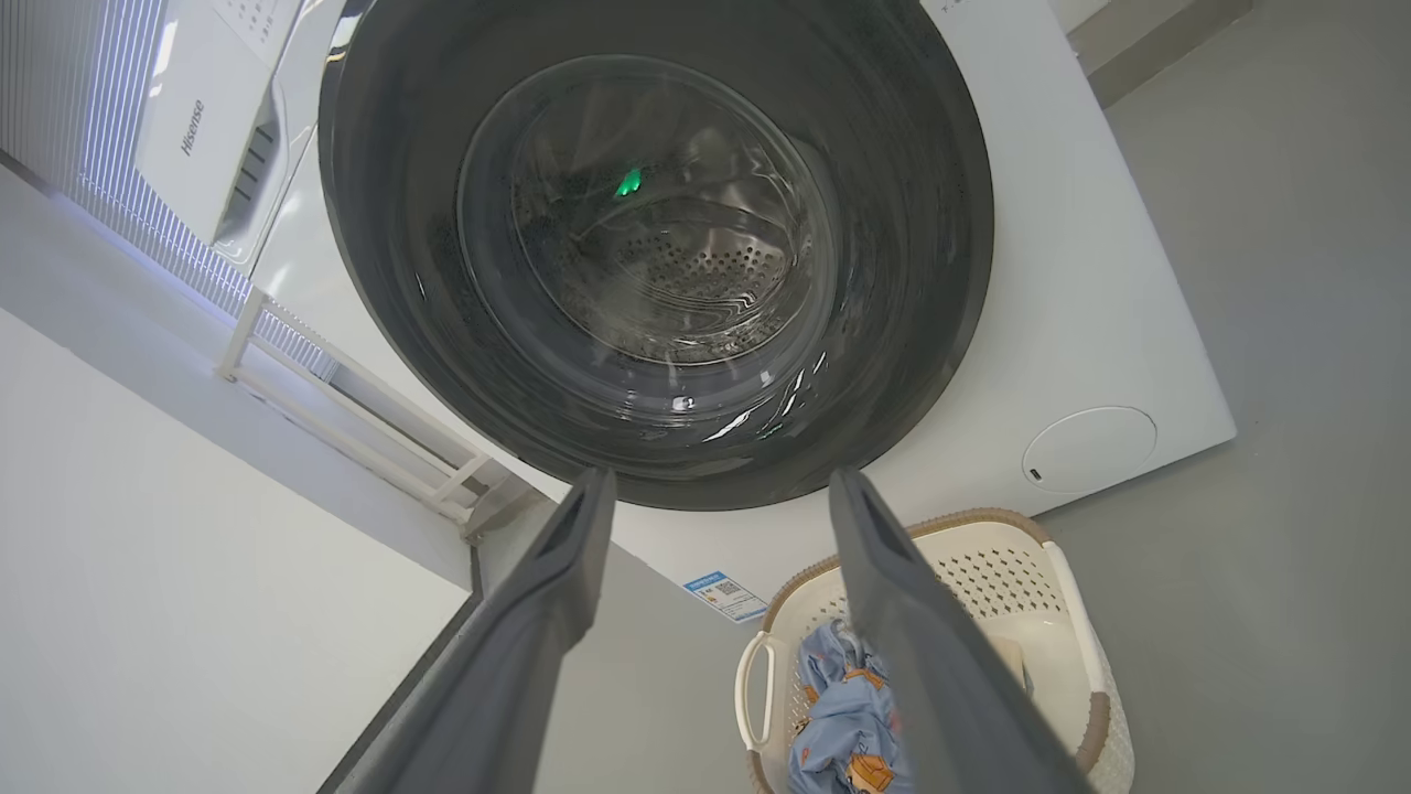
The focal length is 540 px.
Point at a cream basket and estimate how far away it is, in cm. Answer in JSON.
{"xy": [992, 553], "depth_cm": 44.7}
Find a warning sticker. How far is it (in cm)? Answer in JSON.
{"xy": [718, 588], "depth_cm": 66.2}
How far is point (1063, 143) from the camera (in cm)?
31.4
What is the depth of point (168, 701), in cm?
125.6
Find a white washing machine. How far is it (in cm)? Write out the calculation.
Position in the image: (728, 244)
Endpoints: (276, 299), (1182, 299)
Size in the image = 1182 - 276 = 906 px
Actual size ≈ 71.5 cm
Distance = focal length * actual size / size in the image = 540 * 71.5 / 906 = 42.6 cm
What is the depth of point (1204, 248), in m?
0.583
